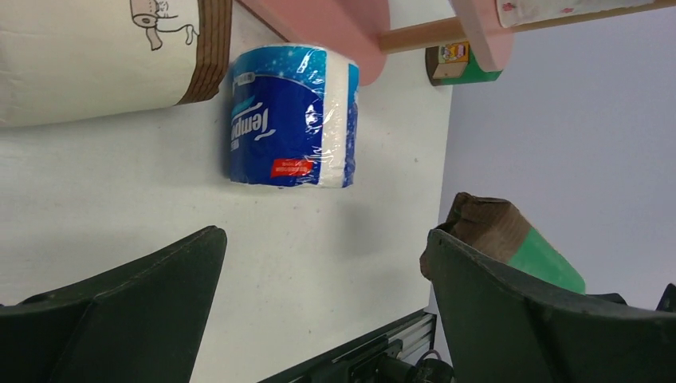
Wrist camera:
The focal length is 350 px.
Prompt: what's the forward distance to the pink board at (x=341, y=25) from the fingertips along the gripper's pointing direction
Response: The pink board at (x=341, y=25) is 32.5 centimeters ahead.

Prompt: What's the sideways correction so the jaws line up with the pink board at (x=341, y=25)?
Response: For the pink board at (x=341, y=25): 0.8 centimeters to the right.

